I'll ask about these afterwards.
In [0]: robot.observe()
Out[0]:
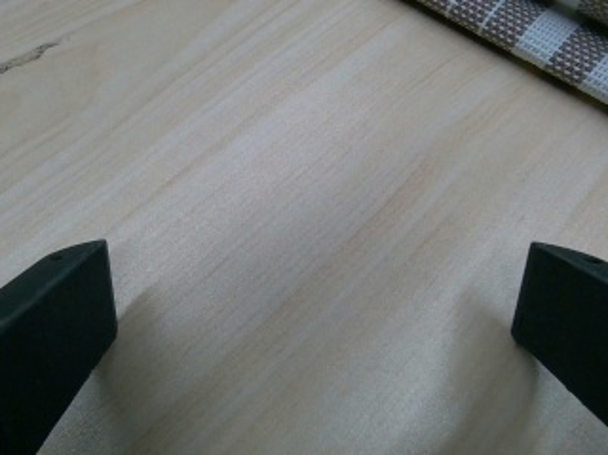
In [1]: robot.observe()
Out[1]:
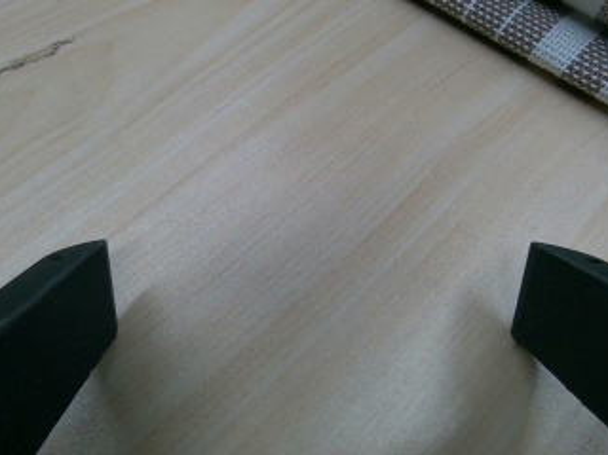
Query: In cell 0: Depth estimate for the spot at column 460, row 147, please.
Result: ~5.0 inches
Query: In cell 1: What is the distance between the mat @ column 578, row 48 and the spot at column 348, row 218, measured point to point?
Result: ~3.7 inches
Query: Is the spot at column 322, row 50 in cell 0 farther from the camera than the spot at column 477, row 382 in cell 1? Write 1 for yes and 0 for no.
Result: 1
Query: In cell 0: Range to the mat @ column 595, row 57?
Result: ~5.2 inches
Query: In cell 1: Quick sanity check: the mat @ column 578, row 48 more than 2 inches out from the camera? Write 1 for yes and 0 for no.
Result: 1
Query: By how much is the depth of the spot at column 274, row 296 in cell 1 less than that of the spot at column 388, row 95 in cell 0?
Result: 1.2 inches
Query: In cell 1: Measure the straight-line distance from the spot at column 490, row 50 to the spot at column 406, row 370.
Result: ~4.5 inches
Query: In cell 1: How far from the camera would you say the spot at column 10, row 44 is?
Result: ~5.3 inches
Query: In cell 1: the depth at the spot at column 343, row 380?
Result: ~3.7 inches
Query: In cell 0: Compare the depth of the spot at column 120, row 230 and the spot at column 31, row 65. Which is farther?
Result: the spot at column 31, row 65
